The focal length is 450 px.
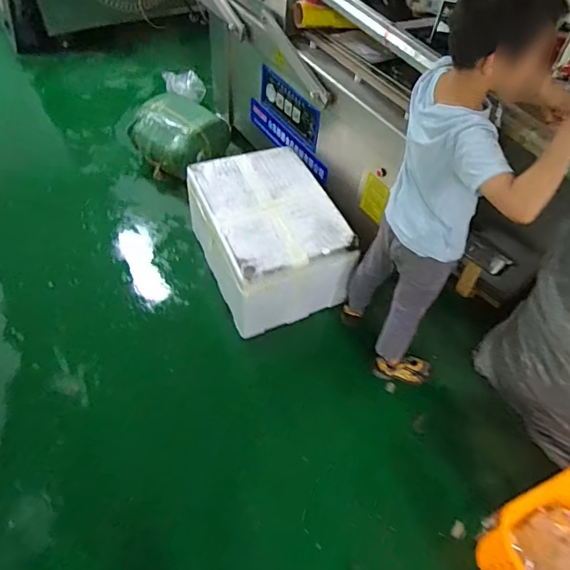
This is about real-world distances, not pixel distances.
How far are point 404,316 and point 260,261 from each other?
48.3 centimetres

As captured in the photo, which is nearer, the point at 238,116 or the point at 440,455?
the point at 440,455

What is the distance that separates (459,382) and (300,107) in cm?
122.2

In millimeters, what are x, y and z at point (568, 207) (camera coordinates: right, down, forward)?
(1011, -276, 1557)

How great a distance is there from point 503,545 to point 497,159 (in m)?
0.966

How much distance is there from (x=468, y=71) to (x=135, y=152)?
5.533ft

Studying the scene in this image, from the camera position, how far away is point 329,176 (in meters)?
1.788

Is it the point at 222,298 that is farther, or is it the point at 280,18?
the point at 222,298

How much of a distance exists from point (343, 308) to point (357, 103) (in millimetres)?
755

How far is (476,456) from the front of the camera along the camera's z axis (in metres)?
1.610

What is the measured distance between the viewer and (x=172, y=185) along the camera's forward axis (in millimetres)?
2147

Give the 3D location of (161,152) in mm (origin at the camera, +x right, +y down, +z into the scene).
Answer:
(-573, -619, 2088)

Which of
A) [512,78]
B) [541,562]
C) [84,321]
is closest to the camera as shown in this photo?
[512,78]

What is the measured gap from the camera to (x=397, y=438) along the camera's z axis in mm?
1643

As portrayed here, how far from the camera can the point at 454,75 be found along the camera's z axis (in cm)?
89.4

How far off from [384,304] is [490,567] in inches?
30.64

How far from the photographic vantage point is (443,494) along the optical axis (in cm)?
155.6

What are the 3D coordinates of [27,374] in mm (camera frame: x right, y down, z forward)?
(-831, 282, 1543)

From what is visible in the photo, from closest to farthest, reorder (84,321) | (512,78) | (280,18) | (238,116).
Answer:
(512,78), (280,18), (84,321), (238,116)

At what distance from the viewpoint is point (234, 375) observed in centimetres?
172.0

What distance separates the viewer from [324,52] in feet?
4.844

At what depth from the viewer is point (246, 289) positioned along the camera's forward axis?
1.437m

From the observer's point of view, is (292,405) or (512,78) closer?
(512,78)
